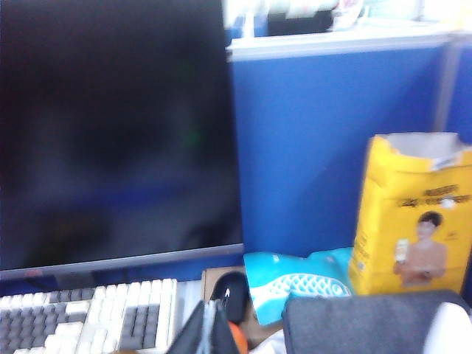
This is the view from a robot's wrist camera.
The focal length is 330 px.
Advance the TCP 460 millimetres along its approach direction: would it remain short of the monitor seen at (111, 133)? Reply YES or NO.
NO
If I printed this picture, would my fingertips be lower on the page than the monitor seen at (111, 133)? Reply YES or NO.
YES.
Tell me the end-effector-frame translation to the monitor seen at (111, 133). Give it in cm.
The gripper should go 15.4 centimetres left, 8.8 centimetres down and 31.1 centimetres forward.
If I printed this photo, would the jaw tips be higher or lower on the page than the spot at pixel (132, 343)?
In the photo, the jaw tips appear higher than the spot at pixel (132, 343).
